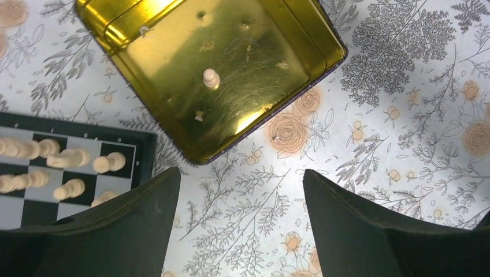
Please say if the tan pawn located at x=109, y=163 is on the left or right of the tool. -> left
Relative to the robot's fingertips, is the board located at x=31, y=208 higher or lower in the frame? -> lower
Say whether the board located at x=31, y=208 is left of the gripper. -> yes
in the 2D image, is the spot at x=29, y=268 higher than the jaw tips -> no
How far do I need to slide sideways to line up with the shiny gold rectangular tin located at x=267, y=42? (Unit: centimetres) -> right 2.4 cm
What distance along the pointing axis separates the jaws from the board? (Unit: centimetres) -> 1.9 cm
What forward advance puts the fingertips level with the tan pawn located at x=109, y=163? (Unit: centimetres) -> 3.9 cm
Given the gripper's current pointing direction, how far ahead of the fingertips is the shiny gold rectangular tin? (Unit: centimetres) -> 16.1 cm
